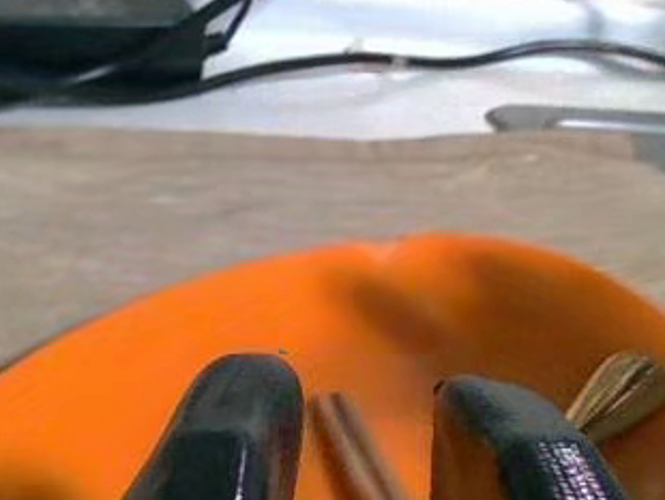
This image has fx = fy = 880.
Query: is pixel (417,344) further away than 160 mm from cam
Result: yes
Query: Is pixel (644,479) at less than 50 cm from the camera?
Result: yes
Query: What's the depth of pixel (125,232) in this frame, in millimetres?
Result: 276 mm
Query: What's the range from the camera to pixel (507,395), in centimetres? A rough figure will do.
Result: 9 cm
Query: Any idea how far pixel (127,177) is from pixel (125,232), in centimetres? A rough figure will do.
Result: 4 cm
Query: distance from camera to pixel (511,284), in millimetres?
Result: 267 mm
